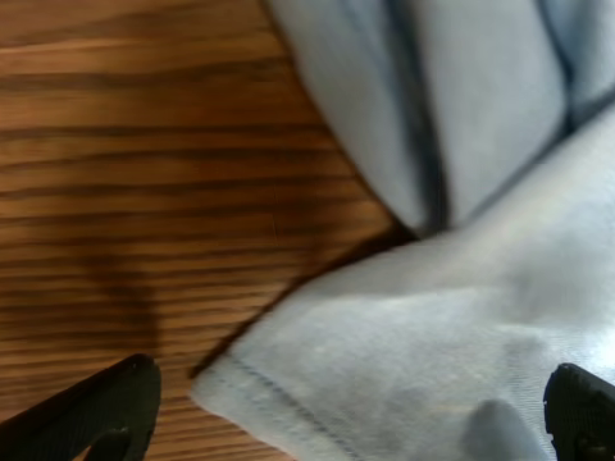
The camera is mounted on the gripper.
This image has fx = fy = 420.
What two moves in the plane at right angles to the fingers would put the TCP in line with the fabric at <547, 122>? 4.4 cm to the right, 5.3 cm up
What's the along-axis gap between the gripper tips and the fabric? about 2.3 cm
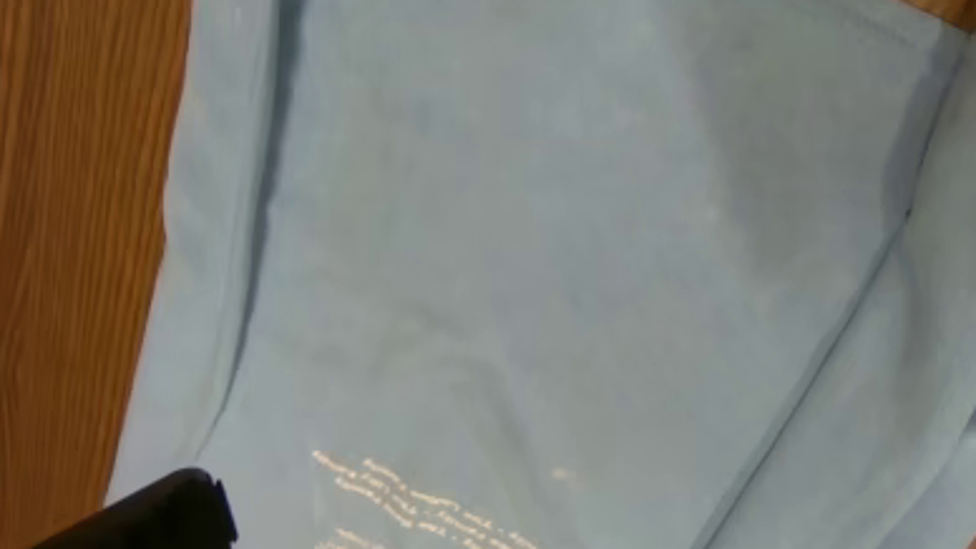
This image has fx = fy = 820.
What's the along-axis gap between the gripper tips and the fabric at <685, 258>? about 15.6 cm
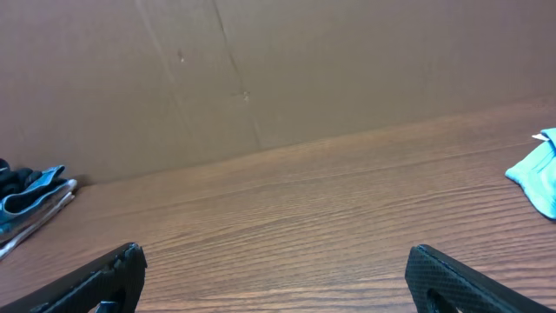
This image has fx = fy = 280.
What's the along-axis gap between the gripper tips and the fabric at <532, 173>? about 24.2 cm
